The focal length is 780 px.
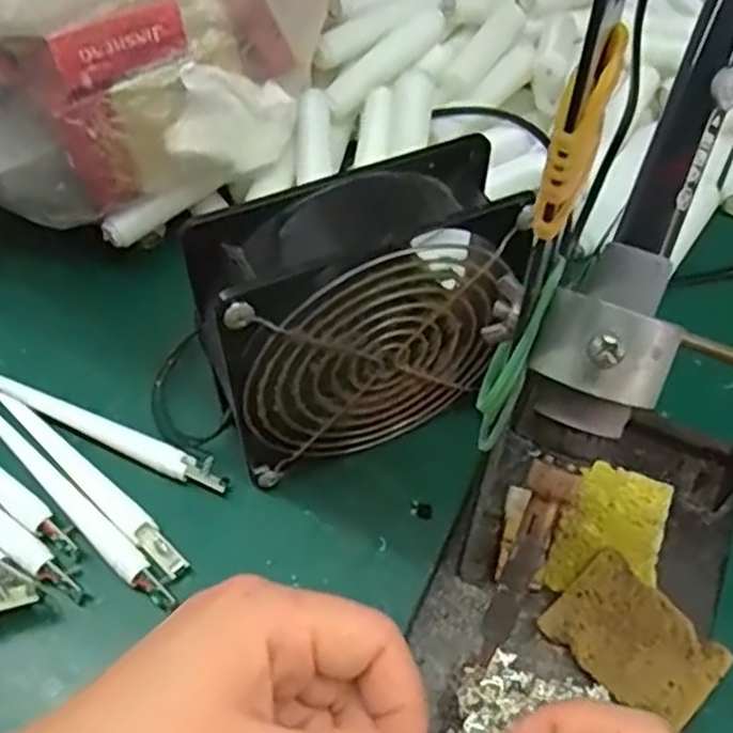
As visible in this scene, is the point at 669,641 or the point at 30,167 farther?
the point at 30,167

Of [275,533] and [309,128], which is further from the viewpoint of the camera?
[309,128]

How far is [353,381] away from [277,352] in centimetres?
4.2

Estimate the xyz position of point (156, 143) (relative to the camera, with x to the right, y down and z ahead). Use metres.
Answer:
(-0.091, -0.097, 0.340)

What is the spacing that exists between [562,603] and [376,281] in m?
0.134

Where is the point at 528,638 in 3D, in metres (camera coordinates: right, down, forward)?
(0.058, 0.098, 0.282)

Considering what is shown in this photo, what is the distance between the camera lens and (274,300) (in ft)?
0.792

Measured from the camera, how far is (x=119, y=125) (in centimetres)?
32.8

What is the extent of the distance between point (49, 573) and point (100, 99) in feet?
0.624

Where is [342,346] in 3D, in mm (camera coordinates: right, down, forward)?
(-8, -7, 274)

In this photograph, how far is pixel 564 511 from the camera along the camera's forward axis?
1.003ft

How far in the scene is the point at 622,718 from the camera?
0.618 feet

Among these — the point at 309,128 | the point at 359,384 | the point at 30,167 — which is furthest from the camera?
the point at 309,128

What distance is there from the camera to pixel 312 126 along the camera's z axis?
385mm

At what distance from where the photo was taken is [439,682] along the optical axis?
0.273 m

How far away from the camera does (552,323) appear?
0.181 meters

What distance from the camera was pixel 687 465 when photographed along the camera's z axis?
324mm

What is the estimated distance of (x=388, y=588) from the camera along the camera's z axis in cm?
30.7

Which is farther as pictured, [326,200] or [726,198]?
[726,198]

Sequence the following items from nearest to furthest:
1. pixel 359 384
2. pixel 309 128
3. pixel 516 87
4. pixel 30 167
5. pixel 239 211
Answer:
pixel 239 211, pixel 359 384, pixel 30 167, pixel 309 128, pixel 516 87

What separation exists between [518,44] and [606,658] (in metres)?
0.319

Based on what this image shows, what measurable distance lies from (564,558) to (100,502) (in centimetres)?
18.6

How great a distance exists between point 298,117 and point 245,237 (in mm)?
137
